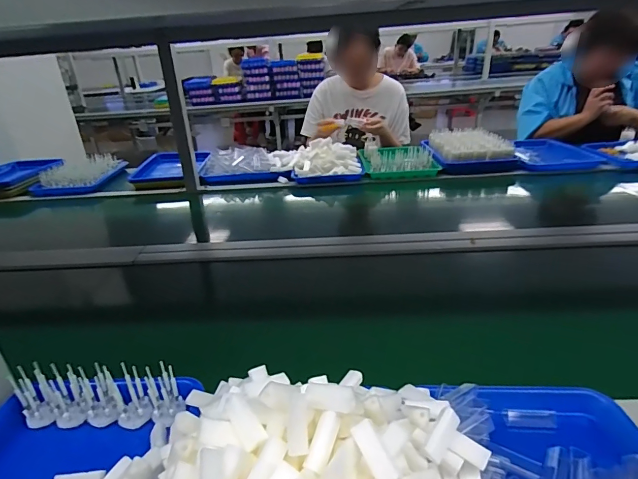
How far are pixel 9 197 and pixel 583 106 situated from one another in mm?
2302

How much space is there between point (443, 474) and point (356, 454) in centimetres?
10.7

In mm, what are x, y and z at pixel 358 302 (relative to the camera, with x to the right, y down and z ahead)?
(163, 265, 1661)

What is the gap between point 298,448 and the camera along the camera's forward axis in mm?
314

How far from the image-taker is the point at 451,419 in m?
0.366

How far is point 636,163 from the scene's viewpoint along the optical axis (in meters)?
1.416

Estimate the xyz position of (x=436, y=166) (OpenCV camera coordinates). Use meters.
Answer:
(0.402, -0.253, 1.389)

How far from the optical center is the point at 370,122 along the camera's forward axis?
1.612 m

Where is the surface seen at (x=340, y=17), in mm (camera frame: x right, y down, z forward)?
(80, -863, 1530)

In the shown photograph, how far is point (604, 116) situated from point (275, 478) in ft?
6.620

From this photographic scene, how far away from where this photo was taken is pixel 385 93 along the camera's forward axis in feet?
5.975

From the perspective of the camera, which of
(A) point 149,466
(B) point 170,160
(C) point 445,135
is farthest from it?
(B) point 170,160

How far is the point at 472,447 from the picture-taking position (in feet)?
1.181

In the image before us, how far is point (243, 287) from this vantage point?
5.004ft

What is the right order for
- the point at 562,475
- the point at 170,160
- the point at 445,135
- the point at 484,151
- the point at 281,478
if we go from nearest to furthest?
the point at 281,478
the point at 562,475
the point at 484,151
the point at 445,135
the point at 170,160

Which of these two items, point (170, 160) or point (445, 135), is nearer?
point (445, 135)

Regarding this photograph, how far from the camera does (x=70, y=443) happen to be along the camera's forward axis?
0.456m

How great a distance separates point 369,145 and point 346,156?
188 millimetres

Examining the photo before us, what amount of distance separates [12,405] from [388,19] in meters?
1.679

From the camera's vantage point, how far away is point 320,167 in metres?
1.364

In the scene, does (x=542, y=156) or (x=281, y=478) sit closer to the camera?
(x=281, y=478)

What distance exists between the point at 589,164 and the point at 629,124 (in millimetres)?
478

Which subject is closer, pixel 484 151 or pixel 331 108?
pixel 484 151
